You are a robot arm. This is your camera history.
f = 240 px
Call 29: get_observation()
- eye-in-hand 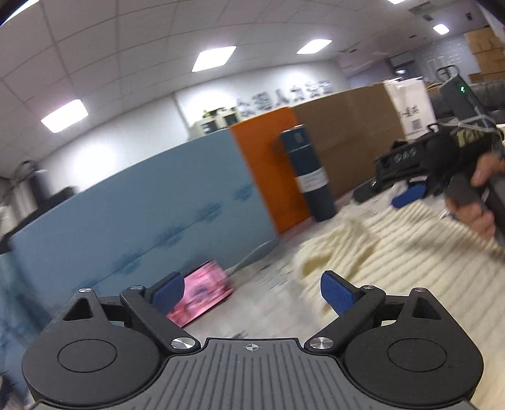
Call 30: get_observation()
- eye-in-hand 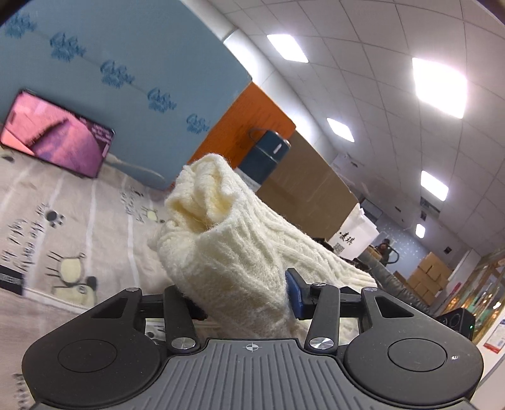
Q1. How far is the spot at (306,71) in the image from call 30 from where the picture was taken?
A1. about 3.39 metres

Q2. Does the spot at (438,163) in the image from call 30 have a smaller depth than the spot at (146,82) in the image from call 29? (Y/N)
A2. Y

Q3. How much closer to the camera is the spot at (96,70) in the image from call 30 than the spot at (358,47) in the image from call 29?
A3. 4.18 metres

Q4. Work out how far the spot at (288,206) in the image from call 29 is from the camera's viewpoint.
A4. about 0.58 metres

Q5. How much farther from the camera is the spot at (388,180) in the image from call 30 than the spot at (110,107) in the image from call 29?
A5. 1.68 metres

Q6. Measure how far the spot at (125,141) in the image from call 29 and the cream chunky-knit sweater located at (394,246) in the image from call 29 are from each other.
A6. about 4.20 metres

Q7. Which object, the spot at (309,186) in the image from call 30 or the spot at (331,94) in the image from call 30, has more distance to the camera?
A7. the spot at (331,94) in the image from call 30

